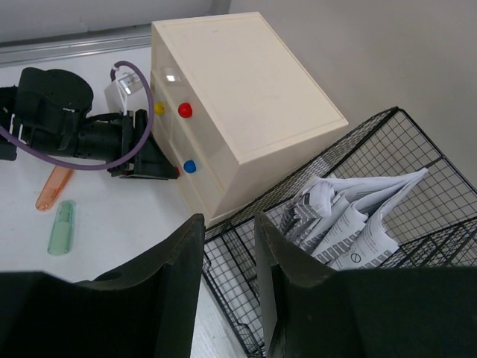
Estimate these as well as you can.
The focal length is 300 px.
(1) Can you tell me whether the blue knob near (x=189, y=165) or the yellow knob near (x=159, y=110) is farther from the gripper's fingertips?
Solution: yellow knob
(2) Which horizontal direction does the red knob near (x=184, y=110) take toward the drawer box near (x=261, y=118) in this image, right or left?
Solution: right
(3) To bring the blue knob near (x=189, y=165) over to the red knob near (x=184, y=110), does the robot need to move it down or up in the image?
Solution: up
